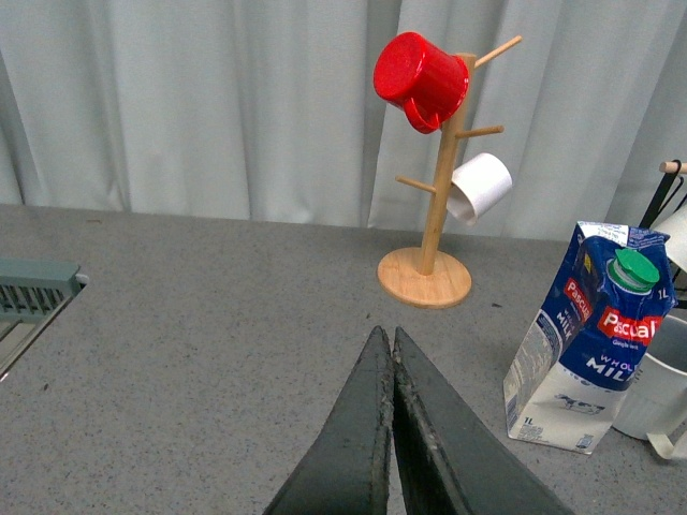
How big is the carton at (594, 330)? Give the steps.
Actual span: about 20.9 cm
Edge pixels: (542, 443), (642, 228)
Span in pixels = sqrt((642 - 542)^2 + (443 - 228)^2) = 237 px
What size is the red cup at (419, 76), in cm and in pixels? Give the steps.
Actual span: about 9.2 cm
Edge pixels: (386, 45), (455, 110)
Span in pixels = sqrt((455 - 386)^2 + (110 - 45)^2) = 95 px
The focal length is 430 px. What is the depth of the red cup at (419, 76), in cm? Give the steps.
Depth = focal length * actual span / span in pixels = 430 * 9.2 / 95 = 41.6 cm
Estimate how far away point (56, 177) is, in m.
0.691
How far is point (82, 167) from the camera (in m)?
0.681
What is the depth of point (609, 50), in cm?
55.7
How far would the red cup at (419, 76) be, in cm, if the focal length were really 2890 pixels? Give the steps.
Depth = focal length * actual span / span in pixels = 2890 * 9.2 / 95 = 279.9 cm
